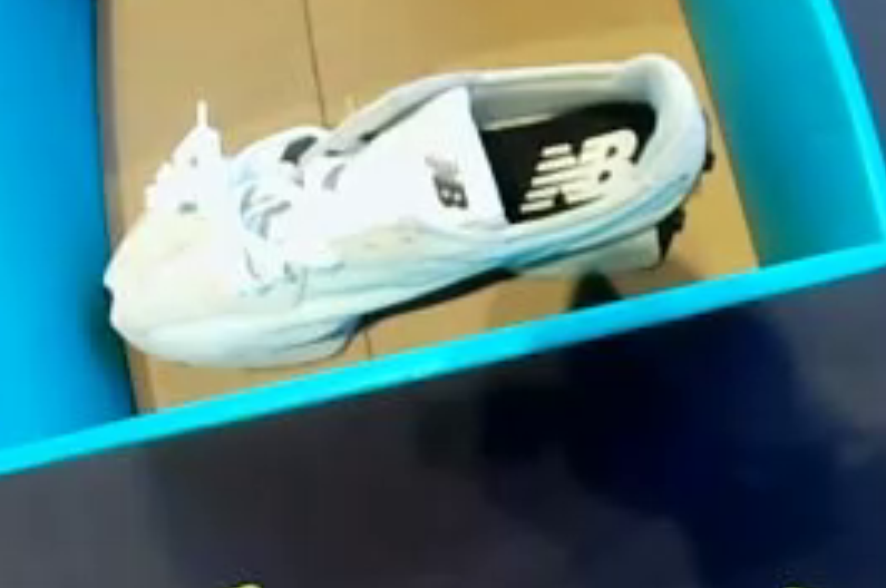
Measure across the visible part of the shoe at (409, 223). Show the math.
Real span ≈ 8.5 cm
Endpoints: (387, 96), (423, 303)
Span in the image = √((423 − 387)² + (303 − 96)²) = 210 px
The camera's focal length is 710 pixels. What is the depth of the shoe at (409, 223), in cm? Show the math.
Depth = focal length × real span / span in the image = 710 × 8.5 / 210 = 28.7 cm
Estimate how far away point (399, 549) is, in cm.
36.2
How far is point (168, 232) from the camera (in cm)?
28.9
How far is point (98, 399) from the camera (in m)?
0.321
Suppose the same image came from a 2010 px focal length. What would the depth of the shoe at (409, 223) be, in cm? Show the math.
Depth = focal length × real span / span in the image = 2010 × 8.5 / 210 = 81.4 cm
